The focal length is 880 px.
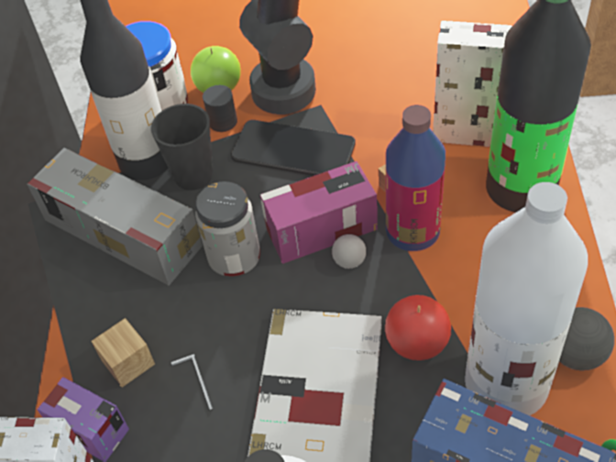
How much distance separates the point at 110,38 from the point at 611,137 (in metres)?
1.589

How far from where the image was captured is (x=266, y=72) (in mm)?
1188

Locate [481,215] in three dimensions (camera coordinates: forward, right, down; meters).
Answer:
(1.089, 0.213, -0.019)

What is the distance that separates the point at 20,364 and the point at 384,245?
78.8cm

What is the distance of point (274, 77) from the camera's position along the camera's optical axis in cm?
118.6

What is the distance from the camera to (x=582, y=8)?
2.547 metres

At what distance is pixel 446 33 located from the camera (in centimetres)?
104.4

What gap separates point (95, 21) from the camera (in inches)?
38.70

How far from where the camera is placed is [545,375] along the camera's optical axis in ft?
2.826

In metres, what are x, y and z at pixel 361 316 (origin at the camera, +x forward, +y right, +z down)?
(0.991, 0.060, 0.096)

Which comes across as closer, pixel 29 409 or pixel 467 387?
pixel 467 387

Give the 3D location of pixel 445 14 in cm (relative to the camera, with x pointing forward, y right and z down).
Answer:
(132.2, 20.6, -32.4)

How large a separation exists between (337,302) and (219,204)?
7.06 inches

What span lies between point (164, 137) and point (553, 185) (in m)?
0.566

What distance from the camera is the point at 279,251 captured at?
41.61 inches

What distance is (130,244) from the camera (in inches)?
40.57

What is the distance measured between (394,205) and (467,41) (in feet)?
0.696

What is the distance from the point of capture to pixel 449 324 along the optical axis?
3.109 ft

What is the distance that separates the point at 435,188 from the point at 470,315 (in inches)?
5.95
